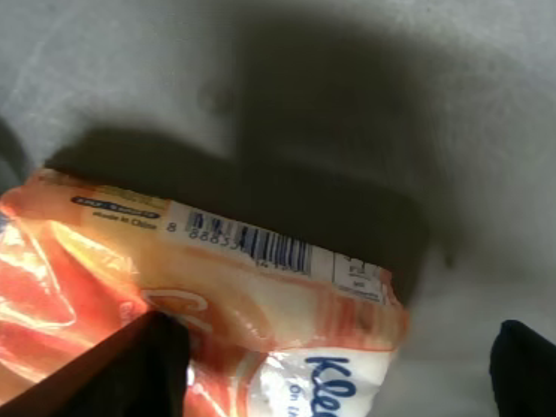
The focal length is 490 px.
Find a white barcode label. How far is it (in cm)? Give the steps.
Pixel: (239, 241)
Opposite edges: (166, 218), (383, 286)
Apparent size = √((383 - 166)² + (286 - 218)²) = 227 px
Real size ≈ 4.4 cm
Depth = focal length · real size / apparent size = 490 · 4.4 / 227 = 9.5 cm
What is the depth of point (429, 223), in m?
0.104
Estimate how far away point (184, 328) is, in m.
0.087
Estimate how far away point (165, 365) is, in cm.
8.7
